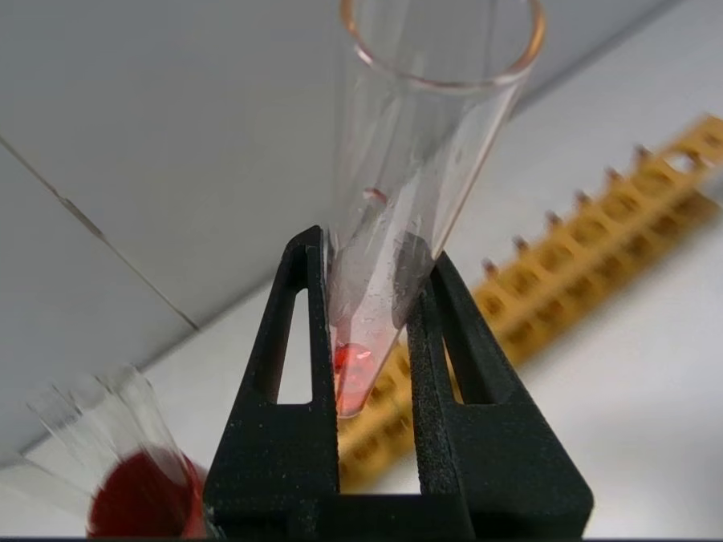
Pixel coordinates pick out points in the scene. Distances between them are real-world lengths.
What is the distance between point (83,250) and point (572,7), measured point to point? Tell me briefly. Best guess: 50 cm.
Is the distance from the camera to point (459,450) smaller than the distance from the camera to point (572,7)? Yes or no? yes
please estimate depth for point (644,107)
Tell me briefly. The camera is 52 cm from point (644,107).
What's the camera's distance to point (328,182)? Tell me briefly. Depth: 48 cm.
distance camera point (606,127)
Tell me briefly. Its depth is about 52 cm.
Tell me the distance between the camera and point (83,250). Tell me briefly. About 39 cm.
